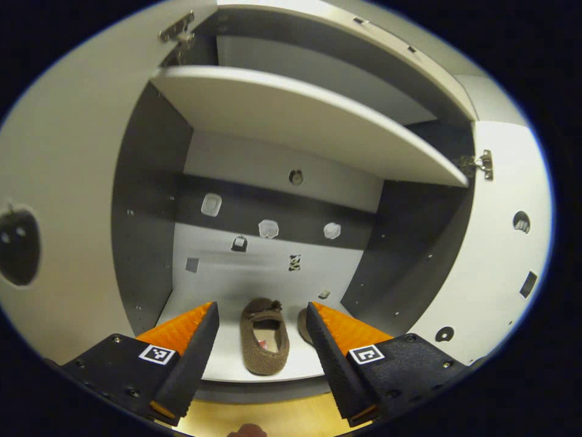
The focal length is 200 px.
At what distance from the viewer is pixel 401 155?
0.248 meters

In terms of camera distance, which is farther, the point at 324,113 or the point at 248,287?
the point at 248,287

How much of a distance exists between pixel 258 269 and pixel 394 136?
415mm

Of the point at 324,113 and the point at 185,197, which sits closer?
the point at 324,113

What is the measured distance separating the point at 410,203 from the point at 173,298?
0.611 m

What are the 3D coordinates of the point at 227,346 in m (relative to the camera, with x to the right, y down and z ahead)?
(-0.115, 0.288, 0.288)

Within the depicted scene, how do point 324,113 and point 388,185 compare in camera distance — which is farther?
point 388,185

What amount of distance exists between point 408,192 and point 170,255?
0.567 m

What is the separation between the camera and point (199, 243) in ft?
1.295

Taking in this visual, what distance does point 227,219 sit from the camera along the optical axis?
0.399 meters

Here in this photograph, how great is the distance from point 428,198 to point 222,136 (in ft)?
1.516

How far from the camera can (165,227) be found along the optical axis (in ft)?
0.981

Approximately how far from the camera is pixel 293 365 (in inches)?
11.08

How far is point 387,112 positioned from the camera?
37.2cm

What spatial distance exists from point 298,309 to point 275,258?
19.8 cm

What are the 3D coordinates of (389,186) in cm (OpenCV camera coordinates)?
(26.0, -9.6, 45.7)

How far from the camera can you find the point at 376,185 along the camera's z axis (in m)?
0.472

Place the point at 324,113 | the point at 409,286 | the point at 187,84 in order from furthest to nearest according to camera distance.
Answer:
the point at 409,286 > the point at 324,113 > the point at 187,84

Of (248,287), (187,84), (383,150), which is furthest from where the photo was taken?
(248,287)

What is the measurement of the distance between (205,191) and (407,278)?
0.501m

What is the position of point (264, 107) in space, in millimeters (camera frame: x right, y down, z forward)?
(-27, -153, 198)

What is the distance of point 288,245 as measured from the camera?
1.488 feet

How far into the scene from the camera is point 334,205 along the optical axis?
1.497ft
